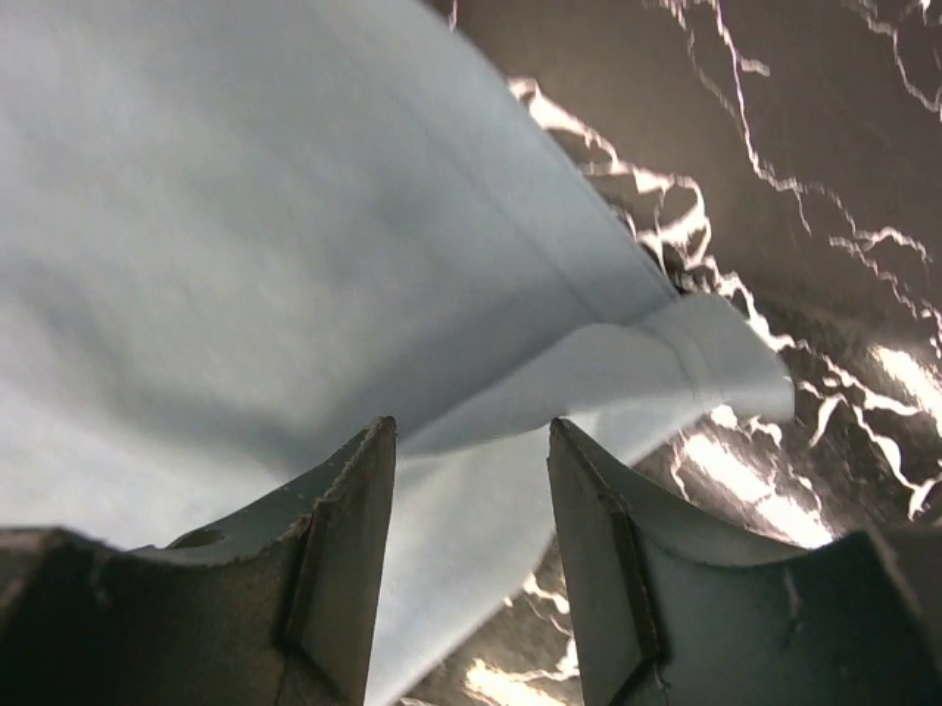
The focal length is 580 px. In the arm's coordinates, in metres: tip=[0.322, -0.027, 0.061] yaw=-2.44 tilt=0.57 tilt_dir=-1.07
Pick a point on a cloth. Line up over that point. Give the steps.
Cloth: pixel (289, 221)
Spot straight below the gripper: (452, 368)
Error right in the image ≈ -0.049 m
Error up in the image ≈ 0.051 m
Image right, in the arm's axes = (cos(yaw), sin(yaw)) = (cos(-2.44), sin(-2.44)) = (-0.764, -0.645)
Image up, in the arm's axes = (-sin(yaw), cos(yaw)) = (0.645, -0.764)
Move = error right × image right + error up × image up = -0.049 × (-0.764, -0.645) + 0.051 × (0.645, -0.764) = (0.070, -0.007) m
New position = tip + move = (0.322, -0.027) + (0.070, -0.007) = (0.392, -0.034) m
Length of the move = √(0.070² + (-0.007)²) = 0.070 m
Already lined up (within 0.02 m)? 0.070 ≥ 0.02, so no
